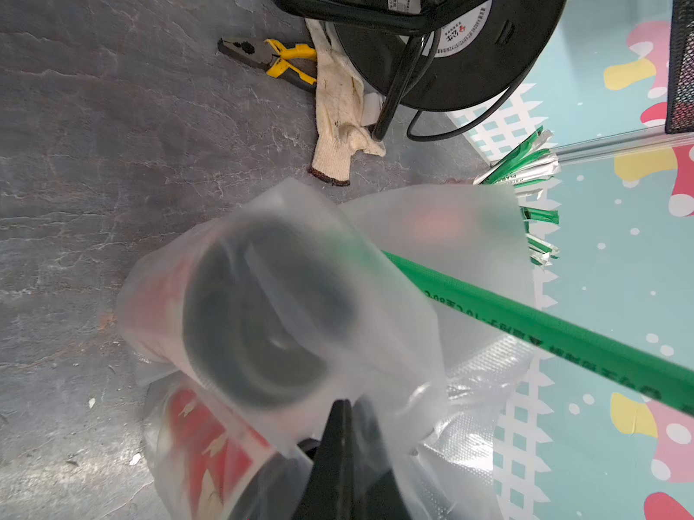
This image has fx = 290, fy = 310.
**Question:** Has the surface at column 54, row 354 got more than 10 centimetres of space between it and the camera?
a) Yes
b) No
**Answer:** a

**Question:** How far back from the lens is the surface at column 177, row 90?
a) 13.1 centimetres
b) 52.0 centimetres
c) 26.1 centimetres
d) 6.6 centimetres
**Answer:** c

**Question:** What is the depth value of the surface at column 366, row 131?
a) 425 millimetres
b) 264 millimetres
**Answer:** a

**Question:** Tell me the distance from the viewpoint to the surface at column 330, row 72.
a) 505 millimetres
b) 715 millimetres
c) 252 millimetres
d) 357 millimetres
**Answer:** d

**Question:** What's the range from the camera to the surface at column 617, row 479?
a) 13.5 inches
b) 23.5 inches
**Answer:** b

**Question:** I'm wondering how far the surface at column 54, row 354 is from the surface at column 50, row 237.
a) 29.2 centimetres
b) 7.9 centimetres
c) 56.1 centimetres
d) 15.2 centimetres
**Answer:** b

